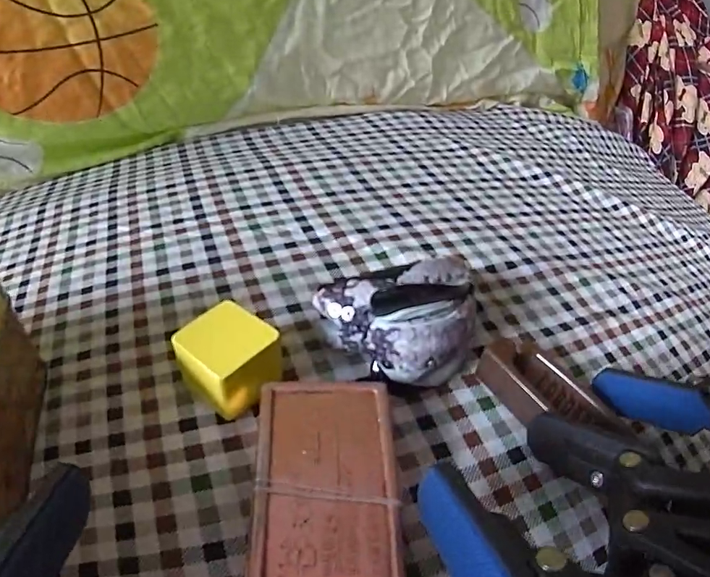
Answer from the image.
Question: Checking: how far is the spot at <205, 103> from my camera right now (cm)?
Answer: 31.7

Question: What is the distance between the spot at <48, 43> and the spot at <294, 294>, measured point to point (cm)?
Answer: 24.8

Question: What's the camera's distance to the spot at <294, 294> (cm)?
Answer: 20.3

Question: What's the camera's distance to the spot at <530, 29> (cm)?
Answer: 42.1

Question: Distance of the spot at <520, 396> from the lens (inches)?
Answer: 6.1

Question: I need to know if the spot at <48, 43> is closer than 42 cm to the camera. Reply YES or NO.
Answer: YES

